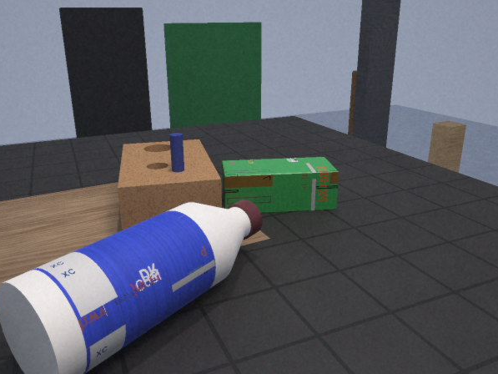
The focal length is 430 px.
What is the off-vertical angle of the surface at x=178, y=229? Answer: 63 deg.
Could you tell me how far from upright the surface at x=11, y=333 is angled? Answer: 0 deg.
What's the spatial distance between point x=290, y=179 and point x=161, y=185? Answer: 132 mm.
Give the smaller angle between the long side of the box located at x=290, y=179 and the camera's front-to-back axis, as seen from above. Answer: 84 deg.
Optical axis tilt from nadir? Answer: 69 deg.
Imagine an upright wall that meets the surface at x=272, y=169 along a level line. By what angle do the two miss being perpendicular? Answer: 0 deg.
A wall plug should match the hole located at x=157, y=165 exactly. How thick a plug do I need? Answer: 21 mm.
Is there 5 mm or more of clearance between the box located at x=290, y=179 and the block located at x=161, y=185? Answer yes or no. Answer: Yes.
